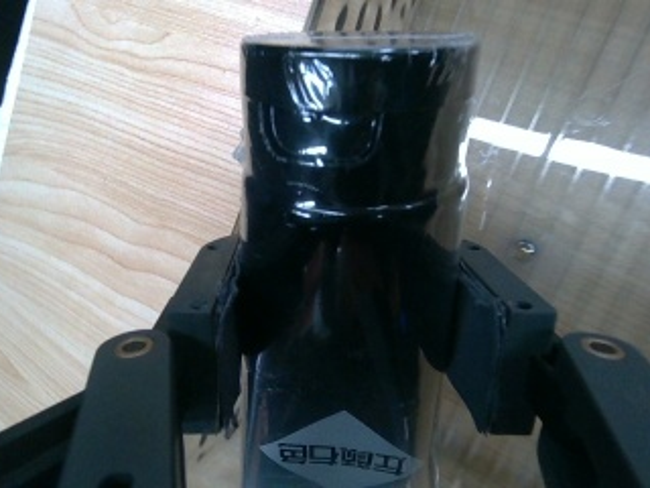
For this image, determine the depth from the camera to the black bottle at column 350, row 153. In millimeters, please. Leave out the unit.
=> 67
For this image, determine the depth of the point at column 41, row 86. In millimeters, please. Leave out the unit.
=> 257
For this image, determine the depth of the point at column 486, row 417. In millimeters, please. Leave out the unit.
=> 80
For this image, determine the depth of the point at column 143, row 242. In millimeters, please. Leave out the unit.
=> 235
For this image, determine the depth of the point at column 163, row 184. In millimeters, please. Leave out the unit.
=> 228
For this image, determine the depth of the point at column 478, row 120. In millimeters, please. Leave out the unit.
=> 173
